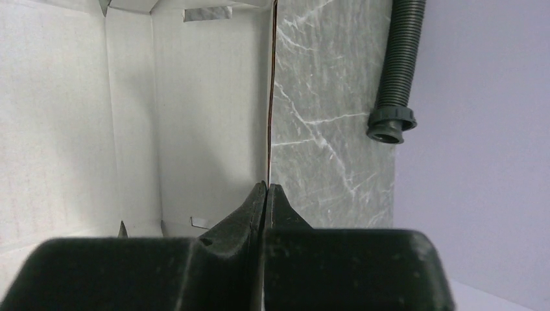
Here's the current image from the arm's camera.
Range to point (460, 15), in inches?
About 16.9in
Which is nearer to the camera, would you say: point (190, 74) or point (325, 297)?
Point (325, 297)
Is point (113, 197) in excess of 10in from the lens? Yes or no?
No
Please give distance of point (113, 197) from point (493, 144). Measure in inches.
About 21.7in
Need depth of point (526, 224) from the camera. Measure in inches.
About 19.1in
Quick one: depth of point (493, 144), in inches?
About 18.5in
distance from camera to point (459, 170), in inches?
About 20.5in
